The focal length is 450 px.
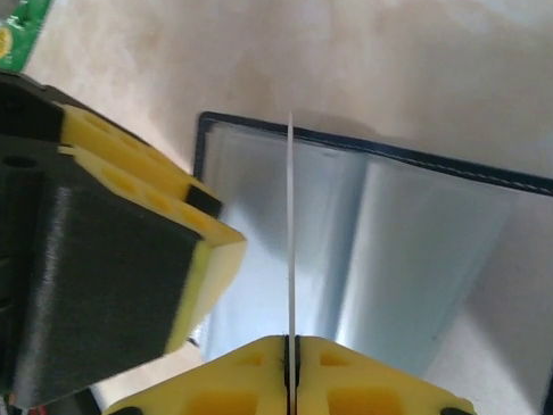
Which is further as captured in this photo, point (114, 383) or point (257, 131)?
point (114, 383)

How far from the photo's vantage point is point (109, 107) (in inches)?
9.81

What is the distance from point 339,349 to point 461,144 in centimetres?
7.4

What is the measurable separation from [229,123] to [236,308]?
77mm

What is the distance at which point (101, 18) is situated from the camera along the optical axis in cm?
25.0

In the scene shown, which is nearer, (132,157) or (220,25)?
(132,157)

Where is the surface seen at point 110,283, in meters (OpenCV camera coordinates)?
(-0.038, 0.017, 0.105)

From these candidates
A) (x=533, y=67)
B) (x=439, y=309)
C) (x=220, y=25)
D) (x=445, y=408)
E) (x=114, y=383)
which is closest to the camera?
(x=445, y=408)

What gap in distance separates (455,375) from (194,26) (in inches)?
6.78

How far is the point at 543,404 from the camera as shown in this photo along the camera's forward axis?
11.5 cm

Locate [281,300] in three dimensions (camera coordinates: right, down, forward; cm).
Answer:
(0.2, 3.5, 17.1)

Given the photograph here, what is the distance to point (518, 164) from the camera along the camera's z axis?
11.6 centimetres

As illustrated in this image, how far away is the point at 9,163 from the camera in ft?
0.306

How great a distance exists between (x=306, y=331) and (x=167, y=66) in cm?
13.8

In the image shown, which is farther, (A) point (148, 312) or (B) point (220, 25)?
(B) point (220, 25)

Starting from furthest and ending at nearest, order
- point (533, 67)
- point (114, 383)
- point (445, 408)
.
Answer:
point (114, 383), point (533, 67), point (445, 408)

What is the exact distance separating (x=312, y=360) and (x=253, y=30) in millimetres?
138

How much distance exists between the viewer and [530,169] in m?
0.114

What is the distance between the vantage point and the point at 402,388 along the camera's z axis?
0.069 metres

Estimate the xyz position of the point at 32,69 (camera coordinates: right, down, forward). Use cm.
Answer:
(-17.2, -9.8, 31.6)

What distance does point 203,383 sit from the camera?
0.072 meters

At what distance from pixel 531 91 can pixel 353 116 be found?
0.178 ft

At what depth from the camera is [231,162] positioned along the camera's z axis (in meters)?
0.188
